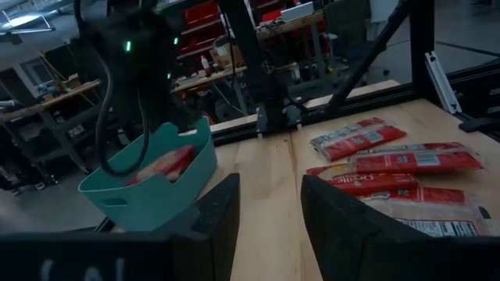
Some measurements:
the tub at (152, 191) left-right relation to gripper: left
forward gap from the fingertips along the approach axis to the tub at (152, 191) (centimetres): 26.6
